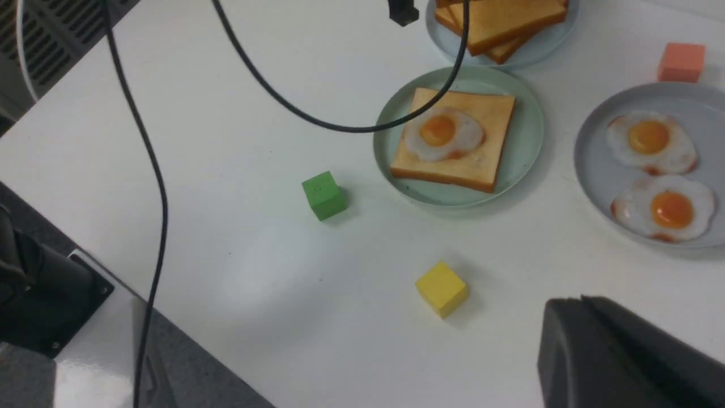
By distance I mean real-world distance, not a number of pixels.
The spot at pixel x=627, y=367 from the spot at pixel x=89, y=35, distance? Roughly is fine. Use a full sentence.
The Euclidean distance from the spot at pixel x=627, y=367 to the spot at pixel x=89, y=35 measures 1.29 m.

The spot at pixel x=297, y=263 from the spot at pixel x=75, y=264, distance? Roughly is fine. Use a full sentence.
The Euclidean distance from the spot at pixel x=297, y=263 to the spot at pixel x=75, y=264 measures 0.25 m.

The spot at pixel x=123, y=156 from the spot at pixel x=52, y=266, distance? Roughly is fine. Use a full sentence.
The Euclidean distance from the spot at pixel x=123, y=156 to the spot at pixel x=52, y=266 measures 0.21 m.

